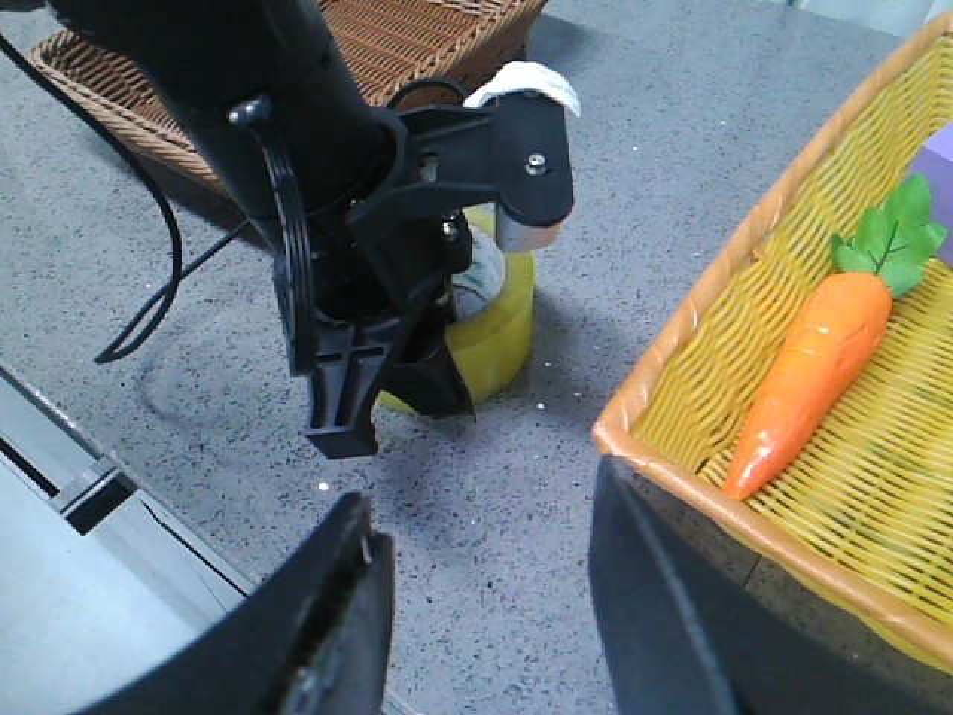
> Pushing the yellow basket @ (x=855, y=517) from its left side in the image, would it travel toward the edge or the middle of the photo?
the edge
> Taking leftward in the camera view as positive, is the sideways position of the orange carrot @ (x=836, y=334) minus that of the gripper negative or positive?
negative
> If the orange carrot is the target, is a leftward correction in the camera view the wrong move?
yes
